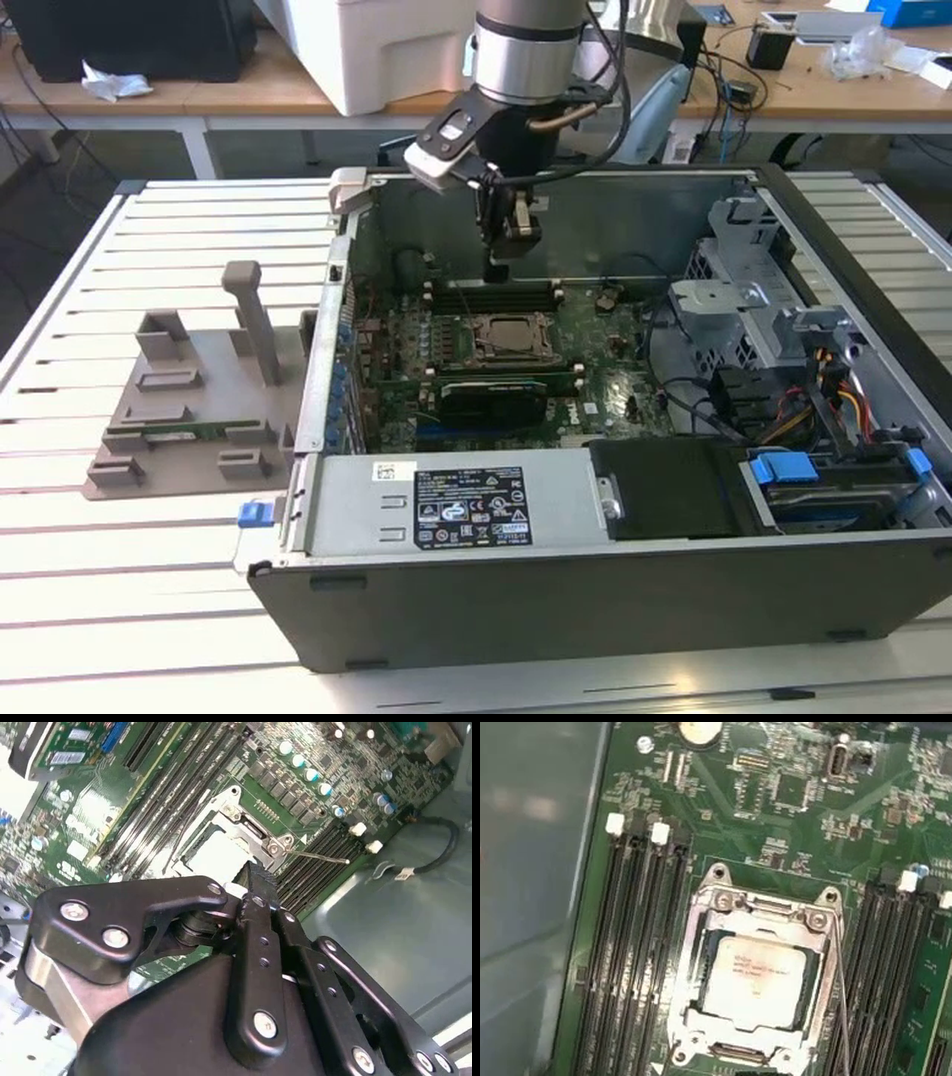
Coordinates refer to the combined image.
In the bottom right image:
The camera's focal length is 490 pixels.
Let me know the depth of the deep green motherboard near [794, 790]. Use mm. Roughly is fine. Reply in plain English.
Estimated at 235 mm.
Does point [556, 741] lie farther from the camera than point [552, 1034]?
No.
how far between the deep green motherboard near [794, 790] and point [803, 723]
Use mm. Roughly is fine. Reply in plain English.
Around 32 mm.
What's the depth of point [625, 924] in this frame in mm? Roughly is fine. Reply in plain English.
It's 238 mm away.
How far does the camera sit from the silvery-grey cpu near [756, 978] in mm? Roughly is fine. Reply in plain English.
The camera is 234 mm from the silvery-grey cpu near [756, 978].
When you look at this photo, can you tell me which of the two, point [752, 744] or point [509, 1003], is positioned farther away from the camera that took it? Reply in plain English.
That would be point [752, 744].
